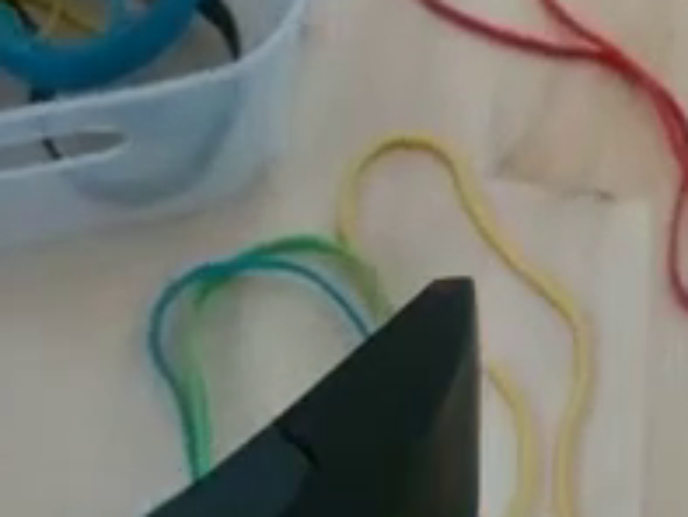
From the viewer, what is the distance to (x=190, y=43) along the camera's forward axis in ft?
0.949

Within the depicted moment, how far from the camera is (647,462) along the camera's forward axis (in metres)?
0.264

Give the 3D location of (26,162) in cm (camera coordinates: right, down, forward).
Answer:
(-7.3, -2.3, 27.5)

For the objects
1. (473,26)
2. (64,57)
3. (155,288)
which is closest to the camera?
(64,57)

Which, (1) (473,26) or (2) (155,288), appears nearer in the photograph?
(2) (155,288)

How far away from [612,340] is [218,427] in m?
0.095

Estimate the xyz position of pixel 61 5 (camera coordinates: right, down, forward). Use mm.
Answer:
(-67, -61, 277)

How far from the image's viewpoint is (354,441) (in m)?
0.074

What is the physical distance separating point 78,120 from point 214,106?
0.101 feet

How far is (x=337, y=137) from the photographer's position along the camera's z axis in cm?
28.8

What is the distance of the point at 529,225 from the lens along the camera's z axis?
28.2 cm

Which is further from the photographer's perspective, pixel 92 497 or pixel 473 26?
pixel 473 26

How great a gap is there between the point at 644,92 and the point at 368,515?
24.9 cm

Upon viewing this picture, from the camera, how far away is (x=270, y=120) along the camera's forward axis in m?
0.288

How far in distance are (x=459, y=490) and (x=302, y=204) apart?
0.198m

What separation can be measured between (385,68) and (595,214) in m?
0.067

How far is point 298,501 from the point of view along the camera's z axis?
2.65 inches

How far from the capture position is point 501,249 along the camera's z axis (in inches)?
11.01

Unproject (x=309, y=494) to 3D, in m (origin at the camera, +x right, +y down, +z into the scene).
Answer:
(-0.002, 0.013, 0.068)

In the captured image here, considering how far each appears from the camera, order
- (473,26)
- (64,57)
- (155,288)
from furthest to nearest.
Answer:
(473,26), (155,288), (64,57)

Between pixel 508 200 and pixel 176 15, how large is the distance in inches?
3.63

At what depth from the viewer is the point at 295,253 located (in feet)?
0.913
